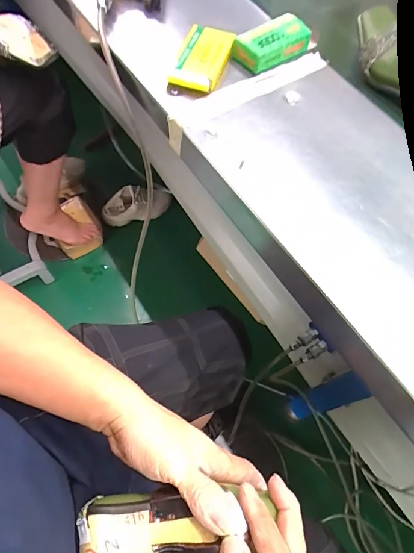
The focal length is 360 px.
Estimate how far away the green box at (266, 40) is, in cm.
48.7
